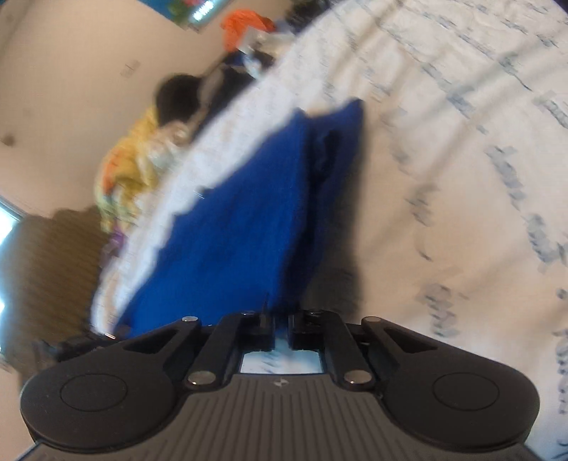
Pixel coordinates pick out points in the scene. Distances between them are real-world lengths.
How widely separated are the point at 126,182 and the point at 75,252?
92.7 centimetres

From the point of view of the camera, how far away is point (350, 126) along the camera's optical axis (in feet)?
0.710

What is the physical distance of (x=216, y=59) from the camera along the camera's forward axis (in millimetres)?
1808

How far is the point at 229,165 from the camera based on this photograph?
1.453 feet

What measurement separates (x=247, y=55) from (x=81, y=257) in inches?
63.77

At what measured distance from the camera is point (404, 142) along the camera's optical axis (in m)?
0.184

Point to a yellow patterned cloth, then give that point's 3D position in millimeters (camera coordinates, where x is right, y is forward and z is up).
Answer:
[131, 166], at (-636, 972, 305)

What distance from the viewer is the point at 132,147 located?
1002mm

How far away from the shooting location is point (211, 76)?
3.160ft

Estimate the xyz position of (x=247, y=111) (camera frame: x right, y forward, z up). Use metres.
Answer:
(-0.074, 0.543, 0.284)

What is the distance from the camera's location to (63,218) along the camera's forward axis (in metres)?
1.500

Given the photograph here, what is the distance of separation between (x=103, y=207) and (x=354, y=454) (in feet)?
4.412

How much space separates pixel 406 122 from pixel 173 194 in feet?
2.114

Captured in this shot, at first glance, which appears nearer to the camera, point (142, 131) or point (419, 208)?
point (419, 208)

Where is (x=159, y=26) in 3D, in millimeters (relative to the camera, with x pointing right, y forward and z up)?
(-992, 1477, 1739)

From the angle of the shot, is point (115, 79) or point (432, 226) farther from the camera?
point (115, 79)

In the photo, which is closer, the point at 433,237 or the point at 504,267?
the point at 504,267

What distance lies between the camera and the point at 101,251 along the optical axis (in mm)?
1590
